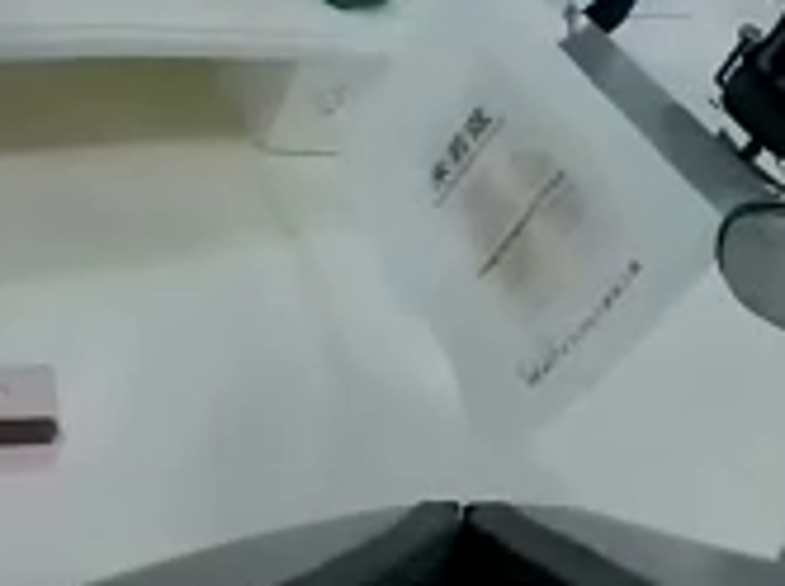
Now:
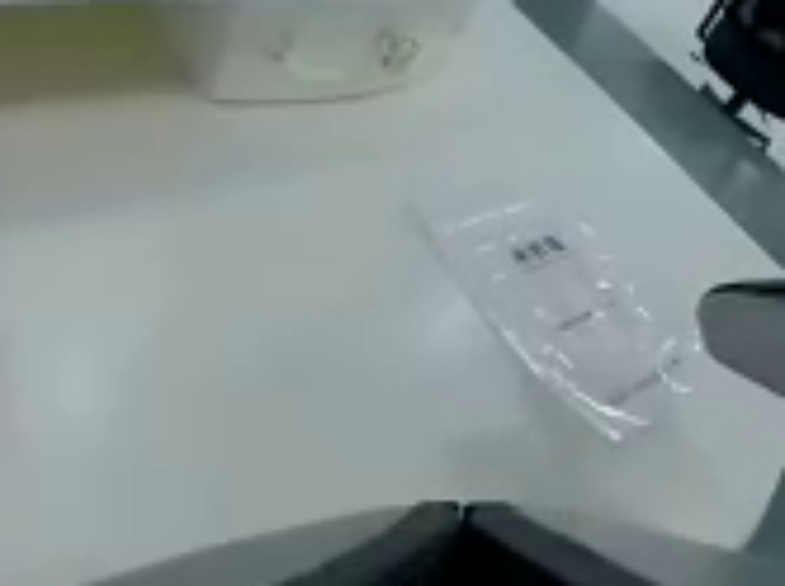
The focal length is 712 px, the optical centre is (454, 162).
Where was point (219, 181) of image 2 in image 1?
[274, 229]
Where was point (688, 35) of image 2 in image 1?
[706, 81]
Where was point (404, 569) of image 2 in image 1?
on the gripper
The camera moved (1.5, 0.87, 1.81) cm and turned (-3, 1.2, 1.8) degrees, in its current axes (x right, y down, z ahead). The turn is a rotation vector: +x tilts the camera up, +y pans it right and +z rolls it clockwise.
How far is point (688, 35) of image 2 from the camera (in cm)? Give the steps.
Same point in image 1: (706, 81)
Lens distortion: too large to triangulate
Depth by eye ≈ 331.7 cm
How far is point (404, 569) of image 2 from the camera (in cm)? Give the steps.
Same point in image 1: it moves with the camera, so can't triangulate
Depth by eye ≈ 8.6 cm
